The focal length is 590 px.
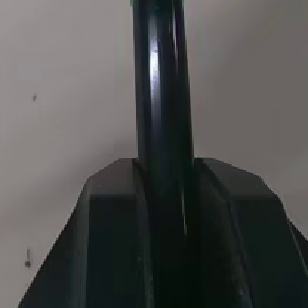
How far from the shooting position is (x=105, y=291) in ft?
0.21

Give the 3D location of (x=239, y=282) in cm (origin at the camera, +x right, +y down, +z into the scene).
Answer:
(0.9, 1.4, 6.7)

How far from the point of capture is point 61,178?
0.19 meters

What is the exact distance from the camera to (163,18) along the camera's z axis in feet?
0.33

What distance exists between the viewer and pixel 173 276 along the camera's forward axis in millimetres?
84

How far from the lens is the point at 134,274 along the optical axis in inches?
2.60

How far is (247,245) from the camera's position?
0.230 ft

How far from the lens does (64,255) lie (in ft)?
0.24

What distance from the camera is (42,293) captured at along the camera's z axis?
6.7cm

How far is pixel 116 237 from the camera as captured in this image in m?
0.07
